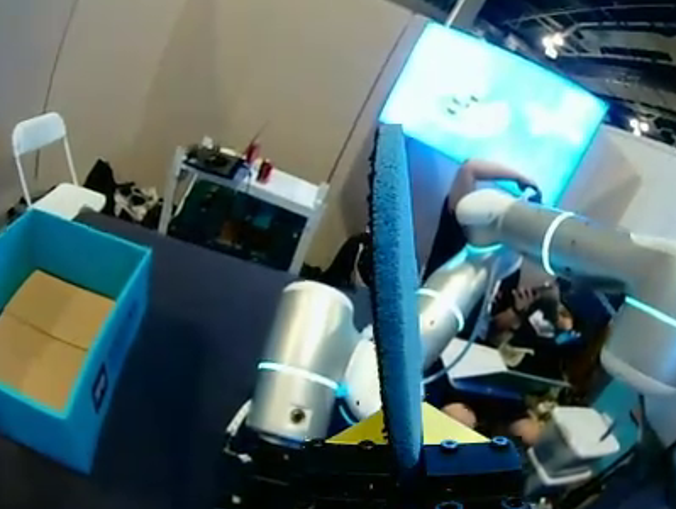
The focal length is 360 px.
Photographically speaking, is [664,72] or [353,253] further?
[664,72]

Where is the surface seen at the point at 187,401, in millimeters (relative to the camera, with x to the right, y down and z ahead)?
(-258, 232, 519)

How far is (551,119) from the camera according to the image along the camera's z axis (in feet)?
4.39

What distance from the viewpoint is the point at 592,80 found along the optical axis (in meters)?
5.21

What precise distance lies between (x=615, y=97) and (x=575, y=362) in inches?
240.95

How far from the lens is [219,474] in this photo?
42.9 centimetres

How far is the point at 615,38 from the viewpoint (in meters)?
4.08

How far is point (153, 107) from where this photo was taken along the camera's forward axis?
6.551ft

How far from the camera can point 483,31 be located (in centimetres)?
544.5

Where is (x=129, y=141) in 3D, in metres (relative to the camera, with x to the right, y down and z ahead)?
(-1.456, -0.754, 2.065)

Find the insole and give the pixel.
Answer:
[398,294]

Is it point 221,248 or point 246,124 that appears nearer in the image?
point 221,248

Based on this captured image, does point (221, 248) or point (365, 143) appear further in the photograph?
point (365, 143)

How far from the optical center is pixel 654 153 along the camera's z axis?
1960 mm

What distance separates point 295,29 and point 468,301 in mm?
1954

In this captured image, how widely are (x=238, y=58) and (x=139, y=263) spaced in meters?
1.80

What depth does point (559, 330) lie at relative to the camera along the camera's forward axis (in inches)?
75.70

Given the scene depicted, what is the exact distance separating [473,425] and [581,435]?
0.81 meters
